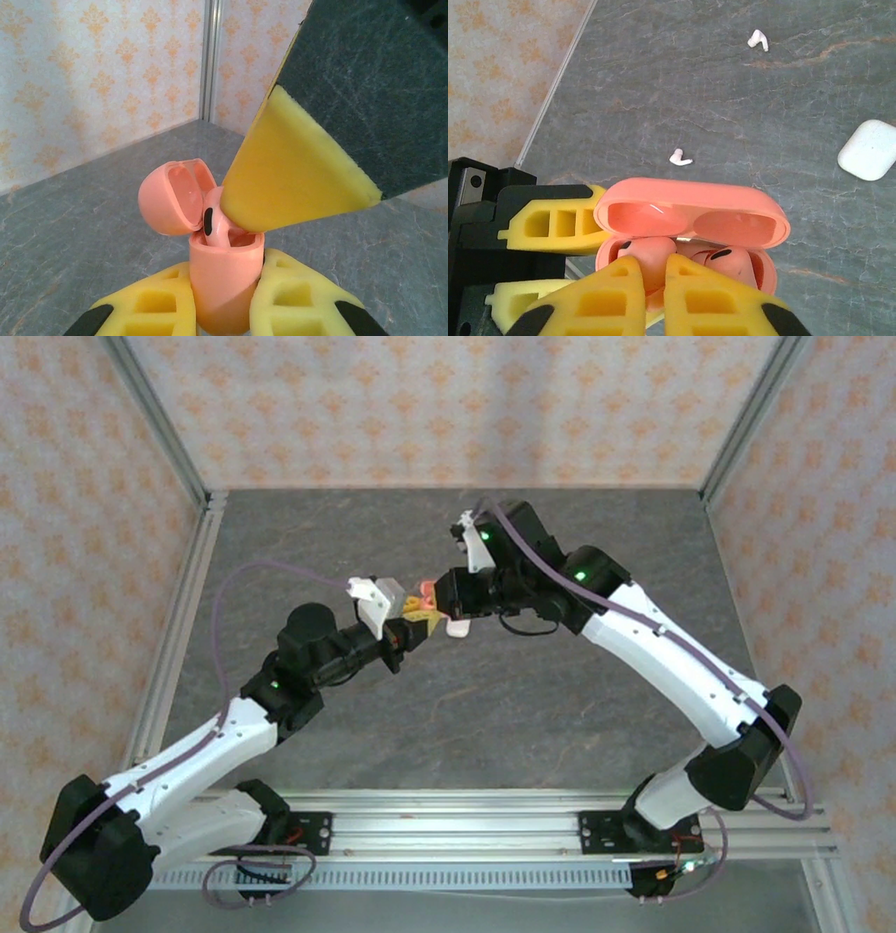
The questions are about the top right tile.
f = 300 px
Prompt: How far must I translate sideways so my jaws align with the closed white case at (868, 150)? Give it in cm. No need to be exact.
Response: 21 cm right

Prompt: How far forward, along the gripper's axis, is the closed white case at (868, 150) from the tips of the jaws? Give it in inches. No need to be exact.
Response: 8 in

